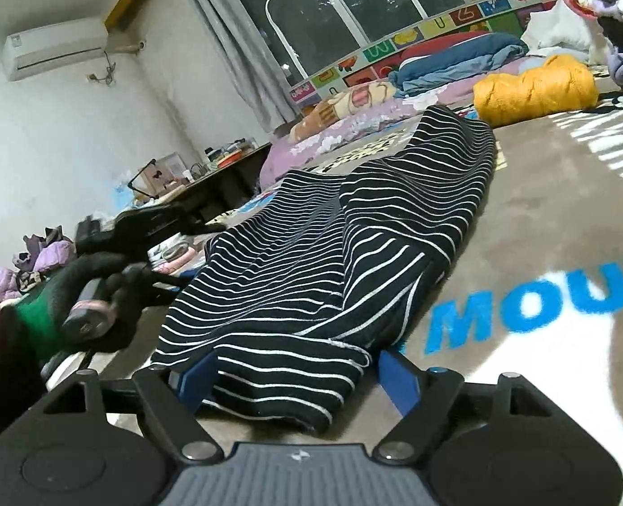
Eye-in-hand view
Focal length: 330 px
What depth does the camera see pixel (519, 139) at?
~0.304 m
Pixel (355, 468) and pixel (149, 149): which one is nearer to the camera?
pixel (355, 468)
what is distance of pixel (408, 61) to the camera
~1.192 m
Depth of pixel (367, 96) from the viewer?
~1.320 m
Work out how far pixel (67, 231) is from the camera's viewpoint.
~1.548 m
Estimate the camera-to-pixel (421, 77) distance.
~1.122 m
